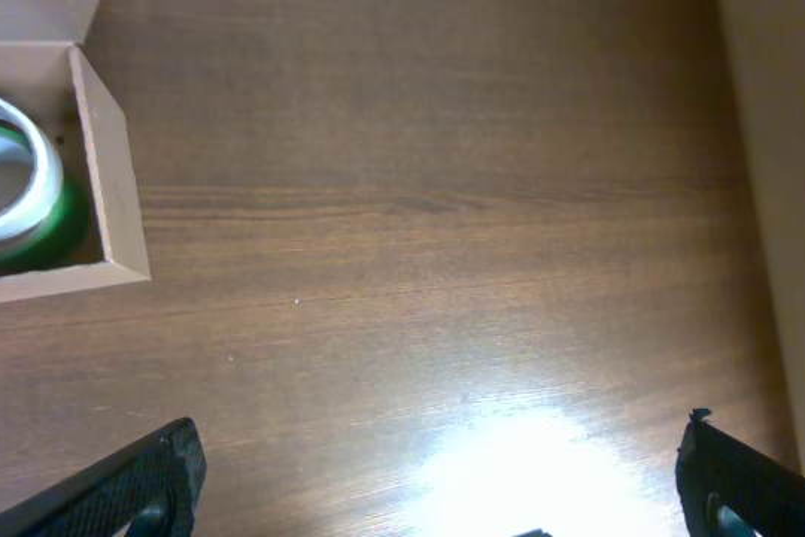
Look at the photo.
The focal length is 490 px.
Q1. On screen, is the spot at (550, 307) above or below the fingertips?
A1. above

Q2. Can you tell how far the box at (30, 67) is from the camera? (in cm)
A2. 30.5

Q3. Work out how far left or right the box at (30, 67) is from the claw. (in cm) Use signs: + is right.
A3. -26.3

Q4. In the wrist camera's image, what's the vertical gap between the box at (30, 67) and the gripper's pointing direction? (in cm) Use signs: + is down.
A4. -6.0

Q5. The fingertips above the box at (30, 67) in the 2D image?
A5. no

